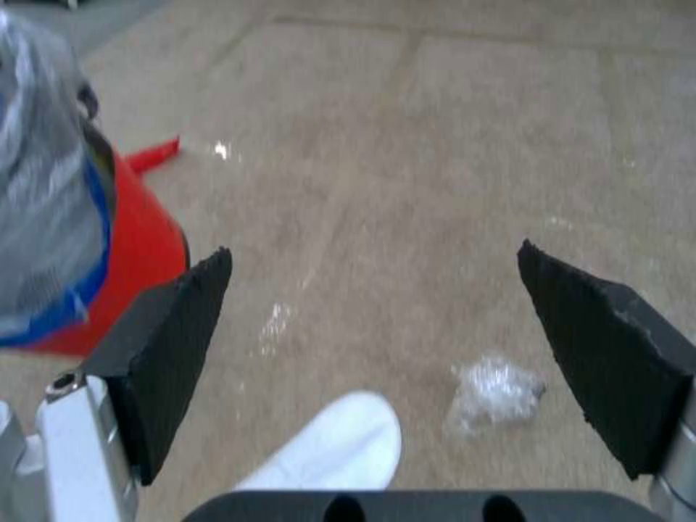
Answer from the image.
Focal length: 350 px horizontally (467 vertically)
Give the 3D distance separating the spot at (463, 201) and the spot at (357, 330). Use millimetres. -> about 303 millimetres
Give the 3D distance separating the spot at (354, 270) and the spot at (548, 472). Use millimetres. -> about 350 millimetres
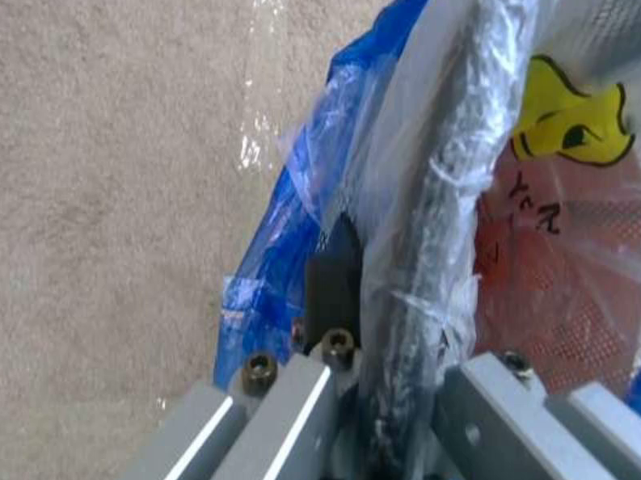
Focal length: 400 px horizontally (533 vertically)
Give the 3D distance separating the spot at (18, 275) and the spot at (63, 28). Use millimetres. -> about 149 millimetres
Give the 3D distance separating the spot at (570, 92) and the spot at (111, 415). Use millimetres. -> about 364 millimetres
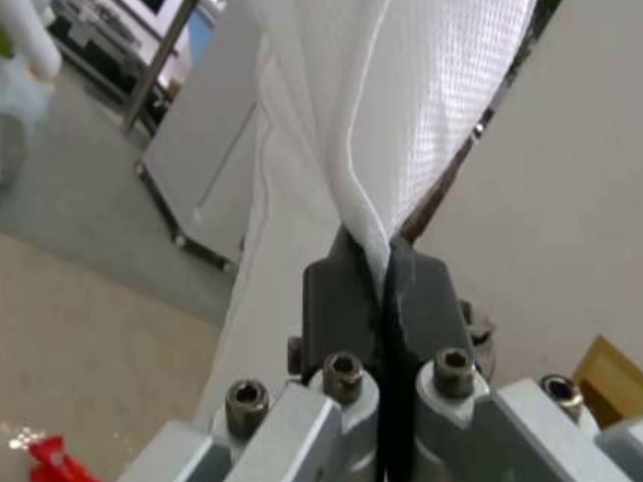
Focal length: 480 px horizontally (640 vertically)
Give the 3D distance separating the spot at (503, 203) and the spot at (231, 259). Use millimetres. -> about 1212 millimetres
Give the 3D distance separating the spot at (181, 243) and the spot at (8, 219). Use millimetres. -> about 812 millimetres
